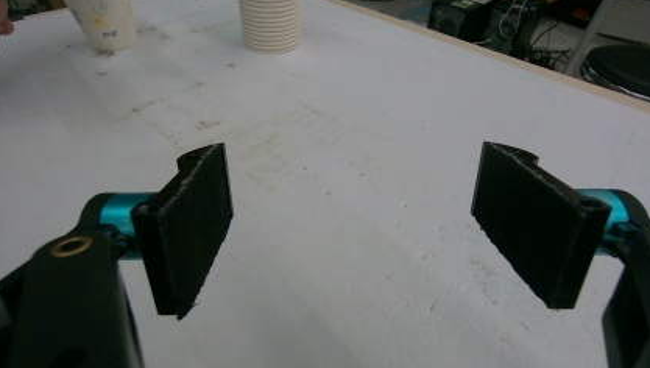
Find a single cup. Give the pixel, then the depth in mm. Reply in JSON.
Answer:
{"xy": [100, 22], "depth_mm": 375}

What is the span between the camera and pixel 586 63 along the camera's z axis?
3.096ft

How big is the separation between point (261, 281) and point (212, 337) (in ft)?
0.126

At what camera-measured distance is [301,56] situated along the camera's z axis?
40.5cm

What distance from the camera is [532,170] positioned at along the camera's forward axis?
8.6cm

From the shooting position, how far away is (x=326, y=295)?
19.3 cm

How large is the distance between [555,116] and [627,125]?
0.065m

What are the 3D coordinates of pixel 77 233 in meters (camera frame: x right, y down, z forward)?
(-0.052, 0.010, 0.071)

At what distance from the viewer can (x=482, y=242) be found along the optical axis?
0.221 metres

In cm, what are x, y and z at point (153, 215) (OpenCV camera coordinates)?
(-3.6, 0.7, 7.0)

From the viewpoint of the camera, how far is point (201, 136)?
0.291m

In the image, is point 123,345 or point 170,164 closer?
point 123,345

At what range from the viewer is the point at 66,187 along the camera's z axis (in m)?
0.245

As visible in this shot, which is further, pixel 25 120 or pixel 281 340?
pixel 25 120

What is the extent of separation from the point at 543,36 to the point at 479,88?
2.141 metres

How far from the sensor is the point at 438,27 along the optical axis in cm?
155.1

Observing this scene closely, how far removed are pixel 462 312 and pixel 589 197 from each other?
0.134m

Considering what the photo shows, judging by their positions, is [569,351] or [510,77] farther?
[510,77]
